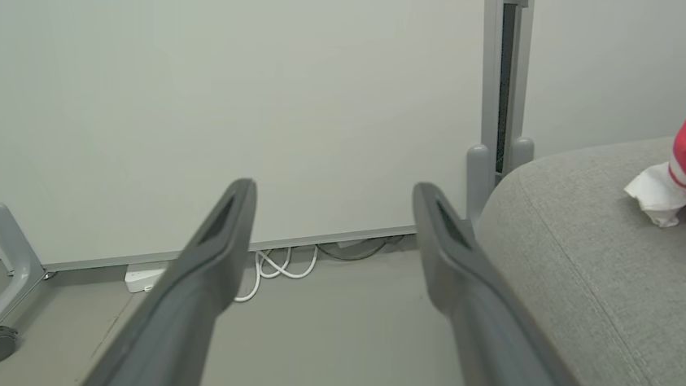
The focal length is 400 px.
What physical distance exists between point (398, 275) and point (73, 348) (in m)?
0.635

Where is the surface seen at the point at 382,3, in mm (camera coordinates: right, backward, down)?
(59, -598, -290)

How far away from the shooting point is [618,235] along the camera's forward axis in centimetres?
31.0

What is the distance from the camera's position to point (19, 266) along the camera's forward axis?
82.7 centimetres

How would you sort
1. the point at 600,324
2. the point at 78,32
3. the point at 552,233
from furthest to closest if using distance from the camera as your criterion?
1. the point at 78,32
2. the point at 552,233
3. the point at 600,324

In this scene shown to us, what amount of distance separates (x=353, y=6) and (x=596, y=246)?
0.473 meters

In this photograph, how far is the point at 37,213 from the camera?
788mm

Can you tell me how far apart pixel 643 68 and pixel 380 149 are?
465 millimetres

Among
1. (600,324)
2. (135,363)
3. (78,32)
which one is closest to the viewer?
(135,363)

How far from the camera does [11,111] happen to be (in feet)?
2.221

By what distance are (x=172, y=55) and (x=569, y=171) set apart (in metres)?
0.592

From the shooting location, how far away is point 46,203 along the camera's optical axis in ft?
2.545

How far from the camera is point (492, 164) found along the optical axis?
74.6 centimetres

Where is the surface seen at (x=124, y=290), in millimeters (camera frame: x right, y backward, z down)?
(-481, -874, 213)

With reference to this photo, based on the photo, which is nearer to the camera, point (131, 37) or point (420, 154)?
point (131, 37)

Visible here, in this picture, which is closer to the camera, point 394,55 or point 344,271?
point 394,55

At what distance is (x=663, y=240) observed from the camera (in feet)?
0.954

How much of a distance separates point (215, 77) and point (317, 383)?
0.518 m

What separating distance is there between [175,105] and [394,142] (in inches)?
15.26

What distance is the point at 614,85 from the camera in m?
0.673

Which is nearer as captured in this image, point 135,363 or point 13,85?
point 135,363

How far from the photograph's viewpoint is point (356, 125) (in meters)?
0.700

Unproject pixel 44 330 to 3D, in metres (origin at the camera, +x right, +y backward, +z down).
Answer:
(-0.605, -0.796, 0.278)
